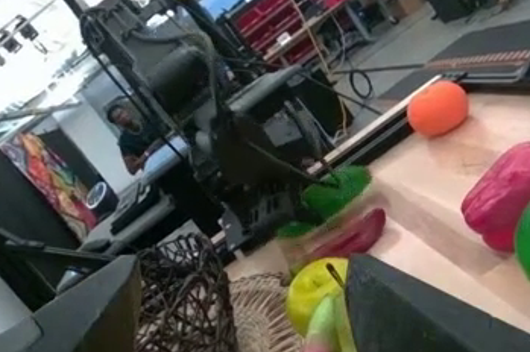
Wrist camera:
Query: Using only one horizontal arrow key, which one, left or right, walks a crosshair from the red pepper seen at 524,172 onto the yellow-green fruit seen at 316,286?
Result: left
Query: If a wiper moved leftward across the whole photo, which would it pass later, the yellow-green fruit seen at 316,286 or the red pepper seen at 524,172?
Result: the yellow-green fruit
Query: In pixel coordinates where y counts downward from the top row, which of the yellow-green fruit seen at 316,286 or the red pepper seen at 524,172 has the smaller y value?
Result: the red pepper
